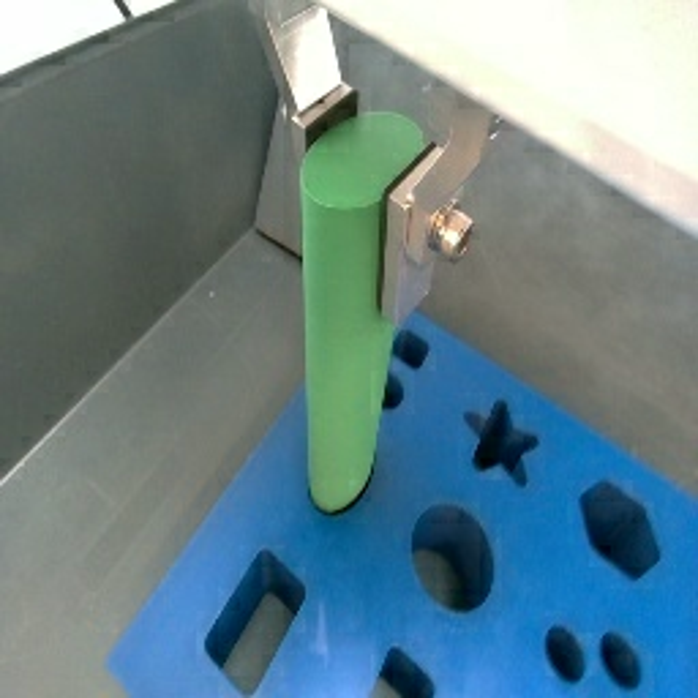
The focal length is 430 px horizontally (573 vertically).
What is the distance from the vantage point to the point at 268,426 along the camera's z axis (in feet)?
0.998

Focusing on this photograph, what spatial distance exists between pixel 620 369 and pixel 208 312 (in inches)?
12.51

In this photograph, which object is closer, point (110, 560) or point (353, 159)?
point (353, 159)

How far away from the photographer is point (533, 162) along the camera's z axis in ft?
1.050

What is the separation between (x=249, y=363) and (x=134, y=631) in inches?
6.65

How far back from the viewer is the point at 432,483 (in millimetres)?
236

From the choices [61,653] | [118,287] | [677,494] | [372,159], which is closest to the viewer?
[372,159]

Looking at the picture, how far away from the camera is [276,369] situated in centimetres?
33.0

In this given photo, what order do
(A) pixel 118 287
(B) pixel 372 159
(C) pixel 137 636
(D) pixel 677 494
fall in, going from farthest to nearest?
(A) pixel 118 287 > (D) pixel 677 494 > (C) pixel 137 636 > (B) pixel 372 159

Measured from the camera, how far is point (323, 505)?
0.718 ft

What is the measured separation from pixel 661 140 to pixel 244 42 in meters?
0.361

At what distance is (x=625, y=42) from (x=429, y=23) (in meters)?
0.033

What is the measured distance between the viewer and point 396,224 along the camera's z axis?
0.372 ft

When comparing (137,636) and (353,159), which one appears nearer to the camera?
(353,159)

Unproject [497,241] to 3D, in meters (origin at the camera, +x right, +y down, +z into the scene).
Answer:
(0.122, -0.063, 0.330)

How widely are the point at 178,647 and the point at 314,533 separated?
7.2cm

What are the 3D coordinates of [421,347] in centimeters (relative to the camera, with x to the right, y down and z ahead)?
(5.5, -0.1, 29.5)

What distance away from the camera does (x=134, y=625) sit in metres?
0.188

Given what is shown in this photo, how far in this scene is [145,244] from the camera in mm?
319

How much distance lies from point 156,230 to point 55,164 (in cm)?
7.7

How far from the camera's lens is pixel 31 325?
26.4 cm

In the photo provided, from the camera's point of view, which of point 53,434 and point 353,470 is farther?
point 53,434

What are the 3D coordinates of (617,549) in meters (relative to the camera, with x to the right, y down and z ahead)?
(0.168, 0.092, 0.256)
